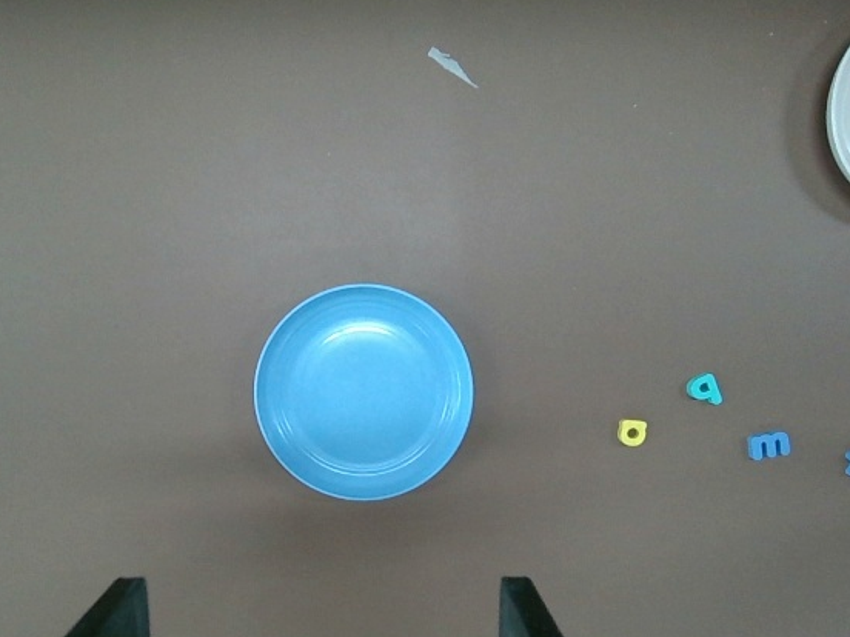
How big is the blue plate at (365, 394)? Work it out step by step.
Actual size ~ 19.8 cm
Opposite edges: (253, 393), (473, 393)
Size in pixels = 473 - 253 = 220 px
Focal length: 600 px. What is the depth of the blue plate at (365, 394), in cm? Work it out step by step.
Distance from the camera = focal length * actual size / size in pixels = 600 * 19.8 / 220 = 54.0 cm
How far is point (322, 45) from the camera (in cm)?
53.2
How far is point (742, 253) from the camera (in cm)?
55.8
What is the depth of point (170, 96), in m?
0.533
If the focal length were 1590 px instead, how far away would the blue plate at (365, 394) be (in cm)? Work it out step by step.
Distance from the camera = focal length * actual size / size in pixels = 1590 * 19.8 / 220 = 143.1 cm
